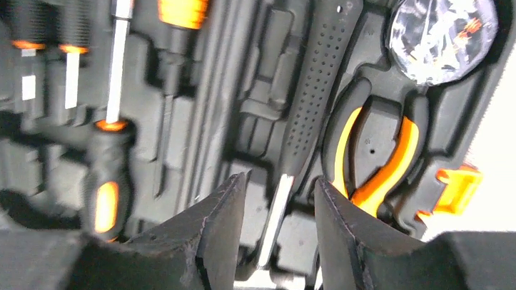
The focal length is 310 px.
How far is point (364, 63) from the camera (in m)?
0.180
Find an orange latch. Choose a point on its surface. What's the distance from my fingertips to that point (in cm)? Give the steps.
Where the fingertips would meet: pixel (278, 184), depth: about 14.9 cm
Orange latch: pixel (457, 189), depth: about 21.8 cm
Forward = object depth - fingertip depth = 21.8 - 14.9 = 6.9 cm
Right of the fingertips: about 12.6 cm
Down from the fingertips: about 1.2 cm
Straight-line distance = sqrt(forward^2 + right^2 + down^2) = sqrt(6.9^2 + 12.6^2 + 1.2^2) = 14.4 cm
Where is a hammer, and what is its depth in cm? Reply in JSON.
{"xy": [316, 69], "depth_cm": 18.0}
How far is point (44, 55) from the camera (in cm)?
19.3
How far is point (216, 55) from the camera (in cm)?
17.5
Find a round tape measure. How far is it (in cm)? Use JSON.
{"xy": [441, 30], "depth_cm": 16.2}
